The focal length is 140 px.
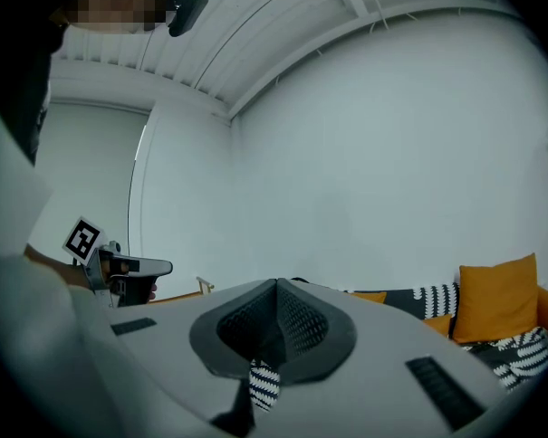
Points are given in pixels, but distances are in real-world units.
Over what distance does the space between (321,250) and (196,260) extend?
1010 mm

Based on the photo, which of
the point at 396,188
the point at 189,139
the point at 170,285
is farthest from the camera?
the point at 189,139

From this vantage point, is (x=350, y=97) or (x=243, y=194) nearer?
(x=350, y=97)

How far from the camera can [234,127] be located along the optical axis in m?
1.460

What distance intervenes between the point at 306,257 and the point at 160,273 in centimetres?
86.9

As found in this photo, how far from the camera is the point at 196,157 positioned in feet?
3.849

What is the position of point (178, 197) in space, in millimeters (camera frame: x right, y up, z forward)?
(-812, 178, 1036)

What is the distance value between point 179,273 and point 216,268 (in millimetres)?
330

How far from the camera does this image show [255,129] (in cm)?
125.9

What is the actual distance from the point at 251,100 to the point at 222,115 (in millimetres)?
393

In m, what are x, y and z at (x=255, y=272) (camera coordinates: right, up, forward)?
(-0.175, -0.516, 1.262)

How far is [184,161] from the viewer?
1090 millimetres

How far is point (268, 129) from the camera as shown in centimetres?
115.0

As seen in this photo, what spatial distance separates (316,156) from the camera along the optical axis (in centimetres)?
86.8

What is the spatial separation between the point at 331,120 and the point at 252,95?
987 millimetres

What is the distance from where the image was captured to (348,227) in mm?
746

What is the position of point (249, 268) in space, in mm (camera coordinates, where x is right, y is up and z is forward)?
(-245, -492, 1317)

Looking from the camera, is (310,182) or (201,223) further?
(201,223)

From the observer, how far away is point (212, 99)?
1238 mm

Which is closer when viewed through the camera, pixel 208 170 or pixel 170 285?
pixel 170 285

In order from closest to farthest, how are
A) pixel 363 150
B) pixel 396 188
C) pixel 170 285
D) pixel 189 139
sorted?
pixel 396 188 → pixel 363 150 → pixel 170 285 → pixel 189 139

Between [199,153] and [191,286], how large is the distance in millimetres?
1239

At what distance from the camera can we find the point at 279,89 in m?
1.062
